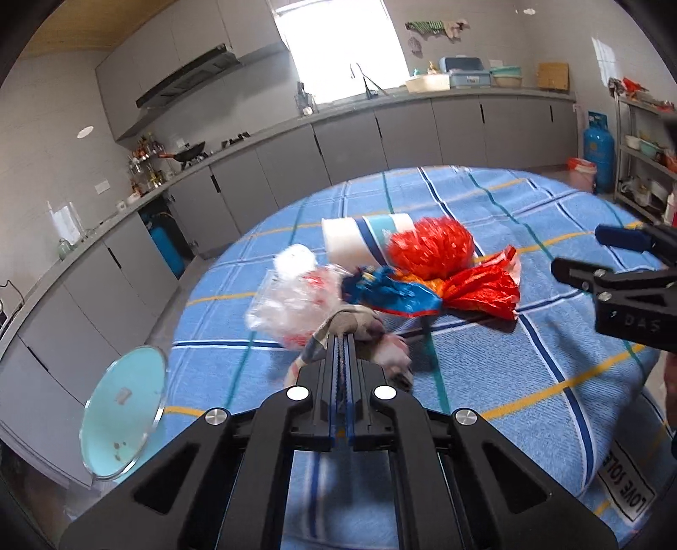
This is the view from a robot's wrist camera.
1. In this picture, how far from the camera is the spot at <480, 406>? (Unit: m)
about 0.125 m
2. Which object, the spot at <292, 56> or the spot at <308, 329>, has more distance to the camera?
the spot at <292, 56>
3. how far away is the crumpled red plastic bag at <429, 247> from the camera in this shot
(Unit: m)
about 0.205 m
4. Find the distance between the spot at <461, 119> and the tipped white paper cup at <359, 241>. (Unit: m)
about 1.903 m
